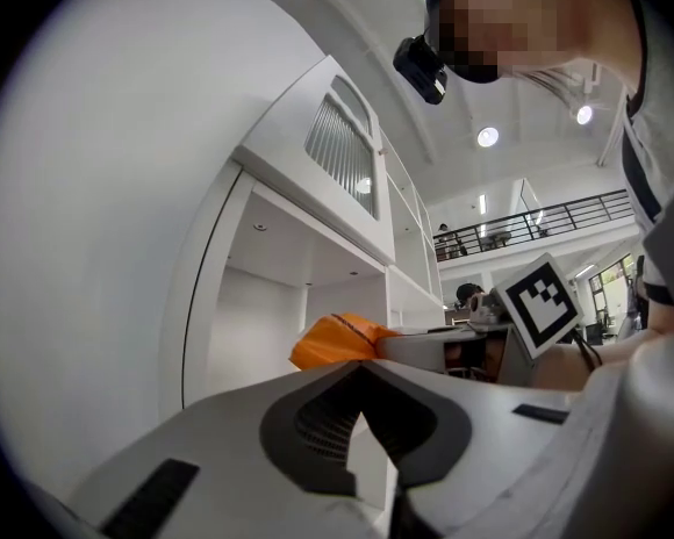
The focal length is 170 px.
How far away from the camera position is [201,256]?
10.6 centimetres

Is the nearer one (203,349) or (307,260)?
(203,349)

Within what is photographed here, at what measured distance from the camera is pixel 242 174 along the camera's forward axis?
0.464ft

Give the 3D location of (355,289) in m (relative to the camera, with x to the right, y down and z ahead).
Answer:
(0.036, 0.040, 0.343)

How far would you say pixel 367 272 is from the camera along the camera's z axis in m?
0.327

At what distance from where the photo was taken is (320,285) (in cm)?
40.5

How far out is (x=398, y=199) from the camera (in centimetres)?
62.4

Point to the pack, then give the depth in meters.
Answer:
[336, 340], 0.167 meters

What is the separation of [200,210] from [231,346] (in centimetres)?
28.6

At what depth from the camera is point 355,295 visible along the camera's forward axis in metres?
0.340

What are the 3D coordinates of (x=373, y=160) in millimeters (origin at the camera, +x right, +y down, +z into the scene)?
(87, -270, 389)

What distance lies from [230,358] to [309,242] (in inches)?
10.61

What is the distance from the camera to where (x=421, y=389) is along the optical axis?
0.060 m

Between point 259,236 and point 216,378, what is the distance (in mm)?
272

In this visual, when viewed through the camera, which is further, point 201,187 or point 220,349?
point 220,349

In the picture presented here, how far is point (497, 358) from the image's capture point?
3.81 inches

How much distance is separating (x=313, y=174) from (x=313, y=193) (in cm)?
2.7

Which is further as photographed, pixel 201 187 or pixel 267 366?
pixel 267 366
